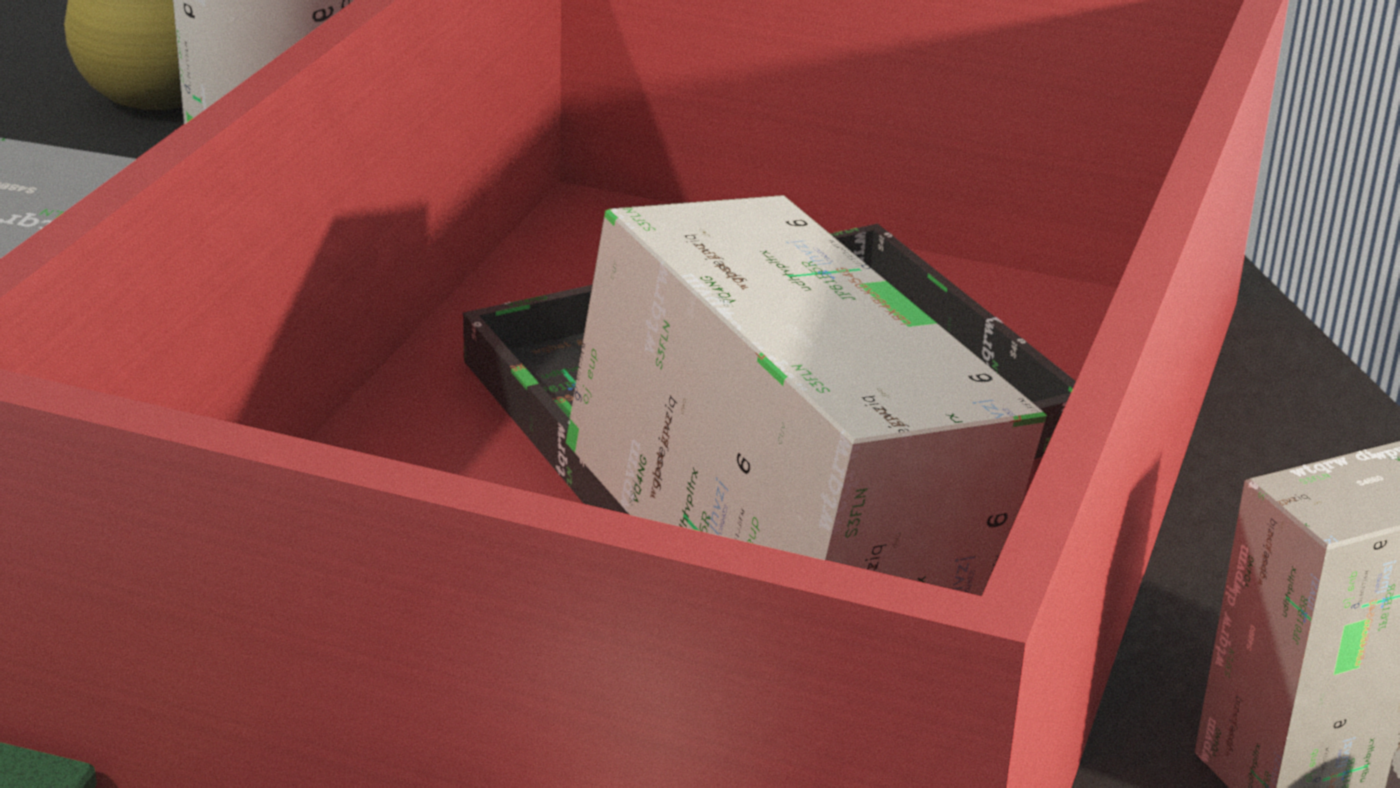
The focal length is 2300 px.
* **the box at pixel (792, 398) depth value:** 56 cm
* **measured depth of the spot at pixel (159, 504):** 49 cm
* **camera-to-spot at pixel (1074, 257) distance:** 80 cm
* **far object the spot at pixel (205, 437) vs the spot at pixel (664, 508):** The spot at pixel (664, 508)
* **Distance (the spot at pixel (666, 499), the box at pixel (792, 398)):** 7 cm
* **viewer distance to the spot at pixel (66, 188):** 71 cm
